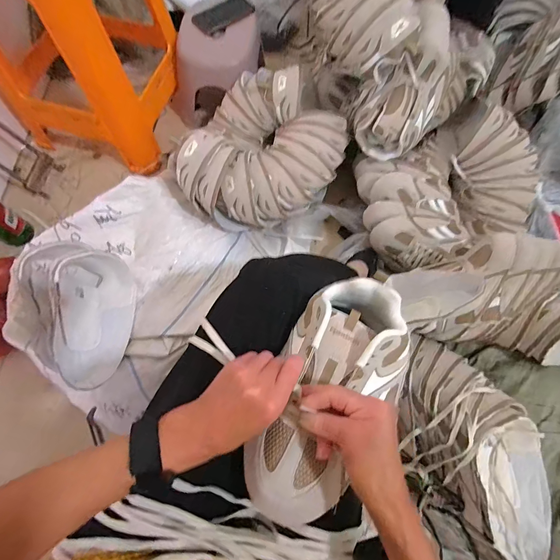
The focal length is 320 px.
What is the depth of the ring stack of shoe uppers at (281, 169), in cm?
71.9
